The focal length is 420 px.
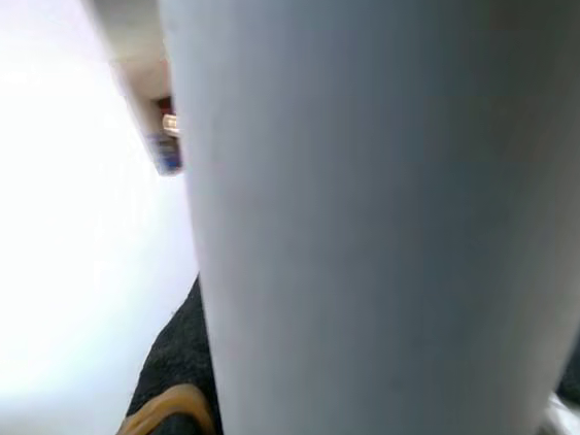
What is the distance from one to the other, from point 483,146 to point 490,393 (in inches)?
1.53

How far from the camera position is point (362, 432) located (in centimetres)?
6.3

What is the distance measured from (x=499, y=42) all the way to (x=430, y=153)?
13 millimetres

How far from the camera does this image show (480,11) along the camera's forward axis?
41 millimetres

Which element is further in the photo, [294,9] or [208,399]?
[208,399]

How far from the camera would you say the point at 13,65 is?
2.514 ft

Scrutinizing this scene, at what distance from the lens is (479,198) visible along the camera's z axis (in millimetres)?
47

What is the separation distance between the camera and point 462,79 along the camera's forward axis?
4.2 centimetres

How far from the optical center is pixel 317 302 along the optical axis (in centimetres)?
5.5

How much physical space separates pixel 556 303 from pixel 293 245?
0.037 meters

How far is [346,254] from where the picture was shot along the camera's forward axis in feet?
0.171

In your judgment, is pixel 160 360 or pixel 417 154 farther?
pixel 160 360

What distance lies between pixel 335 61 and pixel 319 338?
1.41 inches

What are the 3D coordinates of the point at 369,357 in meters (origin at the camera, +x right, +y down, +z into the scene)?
(0.011, 0.019, 0.057)

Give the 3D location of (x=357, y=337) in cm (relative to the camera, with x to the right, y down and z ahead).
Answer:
(0.9, 1.6, 5.6)

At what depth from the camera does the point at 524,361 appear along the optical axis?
6.1cm

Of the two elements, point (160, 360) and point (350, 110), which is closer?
point (350, 110)

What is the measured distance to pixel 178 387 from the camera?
6.3 cm

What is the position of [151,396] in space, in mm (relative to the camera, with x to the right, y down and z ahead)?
(-20, 26, 62)
